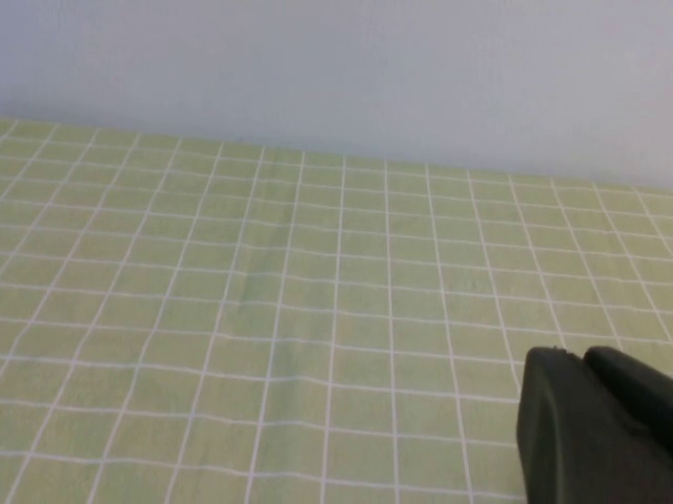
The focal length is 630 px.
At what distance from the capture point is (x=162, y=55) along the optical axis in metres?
0.716

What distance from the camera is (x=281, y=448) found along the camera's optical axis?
0.439 meters

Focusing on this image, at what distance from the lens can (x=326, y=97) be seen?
736 mm

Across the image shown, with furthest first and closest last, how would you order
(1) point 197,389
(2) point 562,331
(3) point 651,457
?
(2) point 562,331 → (1) point 197,389 → (3) point 651,457

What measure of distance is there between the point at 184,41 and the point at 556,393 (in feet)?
2.246

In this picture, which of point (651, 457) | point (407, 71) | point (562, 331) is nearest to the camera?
point (651, 457)

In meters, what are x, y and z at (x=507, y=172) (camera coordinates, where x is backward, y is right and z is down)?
(-0.763, 0.209, -0.105)

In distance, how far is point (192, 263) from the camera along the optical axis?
0.589m

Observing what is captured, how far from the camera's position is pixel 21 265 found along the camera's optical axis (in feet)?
1.877

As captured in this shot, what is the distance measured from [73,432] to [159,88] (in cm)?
44.4

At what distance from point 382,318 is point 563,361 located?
0.438m

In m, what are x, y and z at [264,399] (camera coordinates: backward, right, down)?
(-0.472, -0.051, 0.104)

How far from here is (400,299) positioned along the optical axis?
57.1cm

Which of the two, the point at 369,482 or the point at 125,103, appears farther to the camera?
the point at 125,103

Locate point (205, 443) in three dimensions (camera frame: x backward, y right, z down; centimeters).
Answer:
(-43.8, -8.7, 12.6)

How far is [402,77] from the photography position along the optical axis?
0.711m

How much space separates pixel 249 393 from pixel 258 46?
15.82 inches

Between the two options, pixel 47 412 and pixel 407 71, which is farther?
pixel 407 71

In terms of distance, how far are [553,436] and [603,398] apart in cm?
1.2

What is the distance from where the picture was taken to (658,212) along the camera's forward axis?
2.354 feet

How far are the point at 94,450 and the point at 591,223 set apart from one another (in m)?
0.538

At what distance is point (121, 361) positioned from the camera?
1.611 feet

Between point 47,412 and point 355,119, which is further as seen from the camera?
point 355,119
